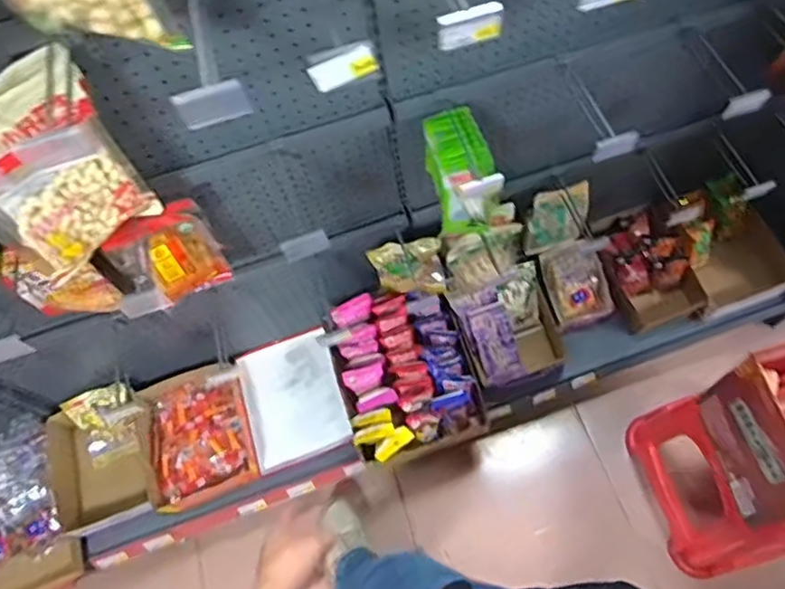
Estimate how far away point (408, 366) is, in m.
1.373
